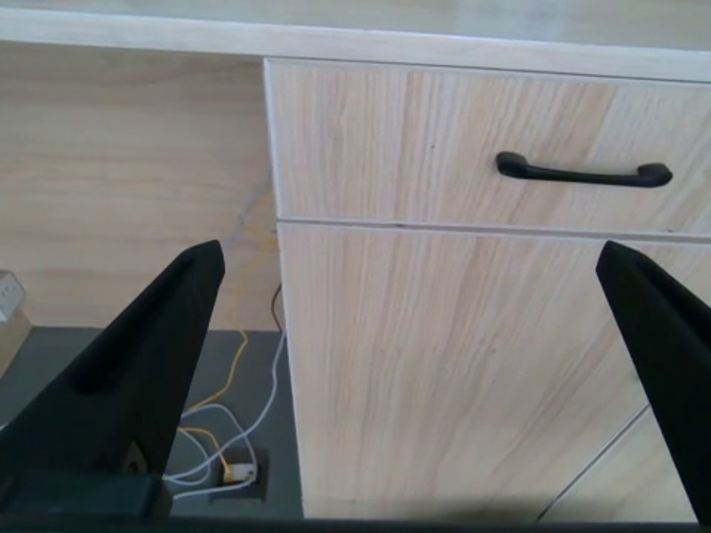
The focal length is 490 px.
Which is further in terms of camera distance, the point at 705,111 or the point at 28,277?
the point at 28,277

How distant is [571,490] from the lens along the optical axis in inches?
30.89

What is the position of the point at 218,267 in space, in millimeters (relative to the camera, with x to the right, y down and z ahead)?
(-34, 0, 123)

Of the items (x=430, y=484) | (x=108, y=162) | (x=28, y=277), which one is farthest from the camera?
(x=28, y=277)

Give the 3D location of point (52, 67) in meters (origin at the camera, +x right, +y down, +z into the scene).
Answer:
(-0.467, -0.307, 0.773)

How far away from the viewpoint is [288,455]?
1.034 metres

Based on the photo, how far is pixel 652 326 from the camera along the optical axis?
102 mm

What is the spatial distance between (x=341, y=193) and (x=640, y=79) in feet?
0.737

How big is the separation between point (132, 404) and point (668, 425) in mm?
102

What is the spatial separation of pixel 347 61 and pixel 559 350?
0.372 metres

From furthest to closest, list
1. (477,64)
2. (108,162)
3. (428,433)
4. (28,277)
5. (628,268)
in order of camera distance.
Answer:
(28,277)
(108,162)
(428,433)
(477,64)
(628,268)

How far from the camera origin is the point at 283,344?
1188mm

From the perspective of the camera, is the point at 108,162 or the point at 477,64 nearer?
the point at 477,64

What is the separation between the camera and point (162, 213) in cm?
96.8

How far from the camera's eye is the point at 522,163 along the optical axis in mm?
343

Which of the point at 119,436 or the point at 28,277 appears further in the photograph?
the point at 28,277

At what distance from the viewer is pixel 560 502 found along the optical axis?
82.4 cm

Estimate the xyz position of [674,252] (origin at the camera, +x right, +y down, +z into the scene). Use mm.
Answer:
(283, -12, 417)

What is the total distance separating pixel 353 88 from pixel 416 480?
62.6 cm

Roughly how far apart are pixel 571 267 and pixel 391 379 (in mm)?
231

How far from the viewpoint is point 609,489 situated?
2.554 feet

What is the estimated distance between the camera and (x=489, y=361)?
52.4 centimetres

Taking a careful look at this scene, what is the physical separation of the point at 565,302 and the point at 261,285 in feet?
2.516
